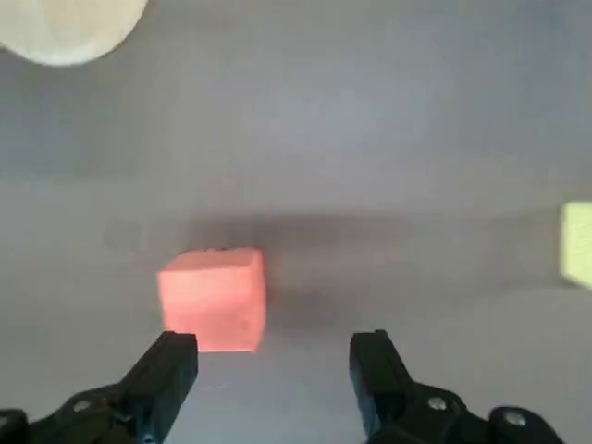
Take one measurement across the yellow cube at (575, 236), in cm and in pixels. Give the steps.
Actual span ~ 6.4 cm
Edges: (575, 202), (575, 282)
Span in the image = 282 - 202 = 80 px
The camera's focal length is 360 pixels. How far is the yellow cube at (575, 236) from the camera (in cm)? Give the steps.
Distance from the camera = focal length * actual span / span in the image = 360 * 6.4 / 80 = 28.8 cm
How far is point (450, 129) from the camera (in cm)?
27.4
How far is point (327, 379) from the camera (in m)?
0.31
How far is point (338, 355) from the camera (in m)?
0.31
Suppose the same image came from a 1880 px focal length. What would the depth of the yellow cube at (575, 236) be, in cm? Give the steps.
Distance from the camera = focal length * actual span / span in the image = 1880 * 6.4 / 80 = 150.4 cm
